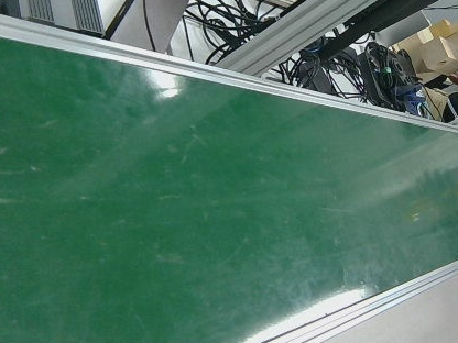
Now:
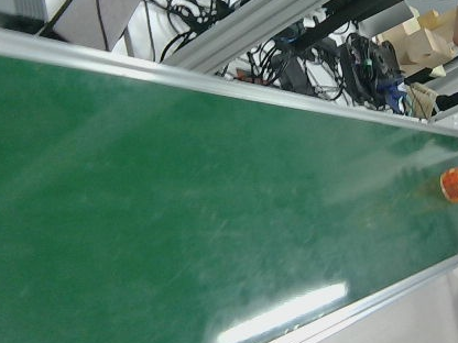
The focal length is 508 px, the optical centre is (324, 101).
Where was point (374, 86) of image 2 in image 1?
[394, 92]
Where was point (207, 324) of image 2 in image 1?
[279, 295]
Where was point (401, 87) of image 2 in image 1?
[419, 93]
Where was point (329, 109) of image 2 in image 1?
[365, 109]
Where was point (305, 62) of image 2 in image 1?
[328, 70]
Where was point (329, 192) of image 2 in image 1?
[369, 185]
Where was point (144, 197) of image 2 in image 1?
[221, 183]
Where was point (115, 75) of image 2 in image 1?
[188, 77]
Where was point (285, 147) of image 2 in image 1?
[329, 144]
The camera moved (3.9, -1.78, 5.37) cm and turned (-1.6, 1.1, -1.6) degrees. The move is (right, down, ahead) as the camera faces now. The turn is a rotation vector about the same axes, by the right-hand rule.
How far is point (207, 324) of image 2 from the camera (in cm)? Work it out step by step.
In image 1: (279, 295)
Lens distortion: small
Without the rotation = (279, 295) rotated by (1.6, -1.1, 1.6) degrees = (264, 278)
Parallax in x = 264 - 207 = 57 px
Pixels from centre = 264 - 324 = -60 px
Depth = (focal length × move right - pixels from centre × move ahead) / parallax = (508 × 3.9 - (-60) × 5.37) / 57 = (1981.2 - (-322.2)) / 57 = 2303.4 / 57 = 40.4 cm
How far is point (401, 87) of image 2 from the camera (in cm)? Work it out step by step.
In image 1: (419, 93)
Lens distortion: small
Without the rotation = (419, 93) rotated by (1.6, -1.1, 1.6) degrees = (409, 81)
Parallax in x = 409 - 401 = 8 px, too small to triangulate
Estimated depth ≈ 165.9 cm
